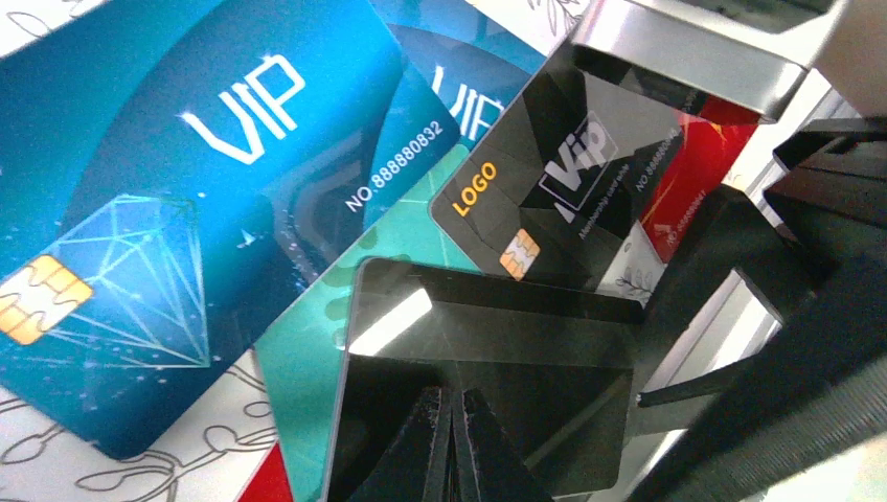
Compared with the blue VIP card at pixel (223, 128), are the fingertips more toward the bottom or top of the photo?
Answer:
bottom
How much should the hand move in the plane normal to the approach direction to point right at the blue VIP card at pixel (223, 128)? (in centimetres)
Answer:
4.0 cm left, 5.8 cm up
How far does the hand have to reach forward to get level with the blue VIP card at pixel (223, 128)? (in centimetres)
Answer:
0.7 cm
